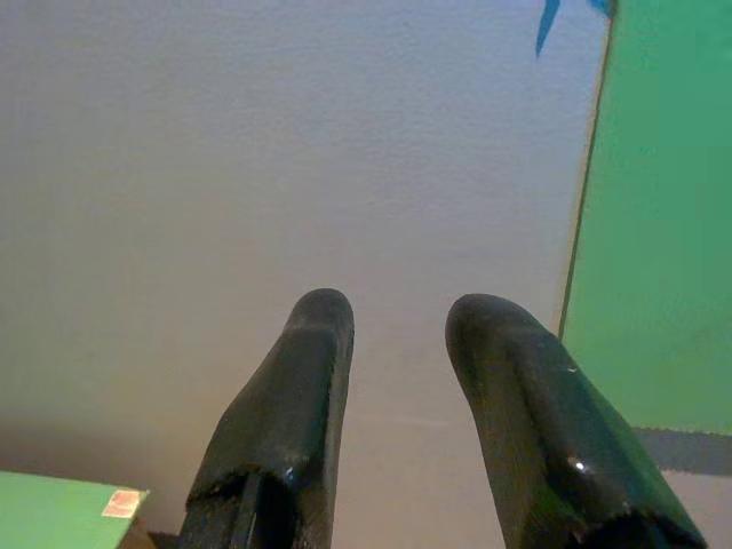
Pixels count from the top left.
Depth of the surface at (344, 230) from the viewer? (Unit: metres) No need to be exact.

About 0.32 m.

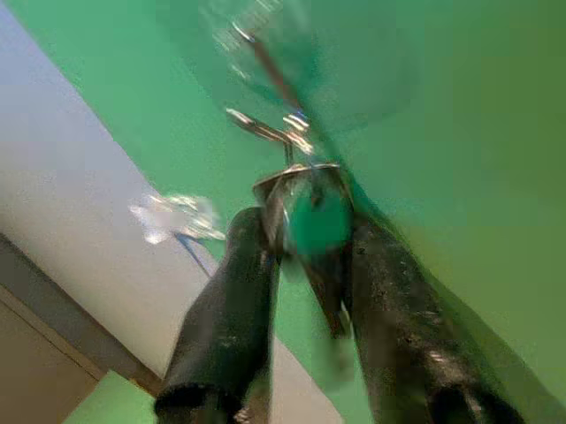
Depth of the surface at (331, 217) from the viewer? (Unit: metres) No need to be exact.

About 0.09 m.

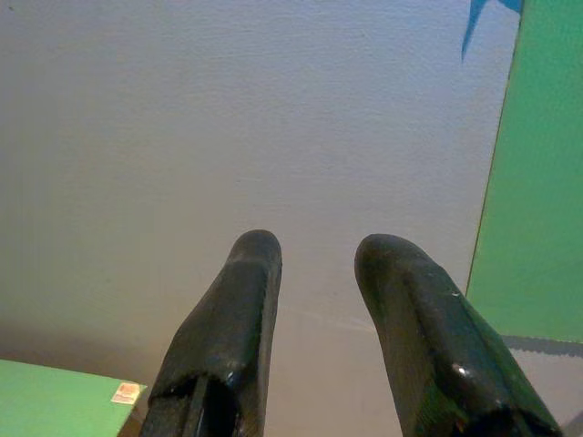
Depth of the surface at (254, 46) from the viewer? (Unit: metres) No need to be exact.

About 0.28 m.

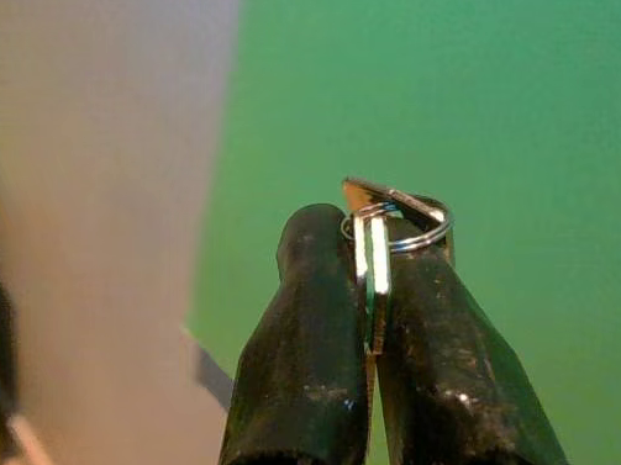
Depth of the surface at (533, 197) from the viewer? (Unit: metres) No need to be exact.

About 0.18 m.

